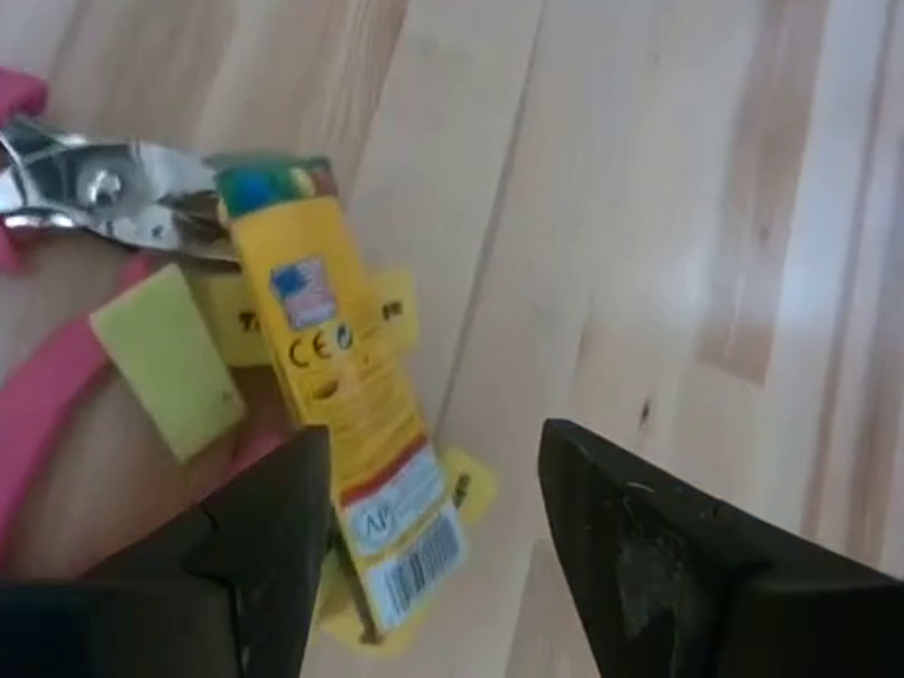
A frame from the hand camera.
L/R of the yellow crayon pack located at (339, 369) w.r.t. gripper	Left.
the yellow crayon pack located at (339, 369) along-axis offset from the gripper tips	32 millimeters.
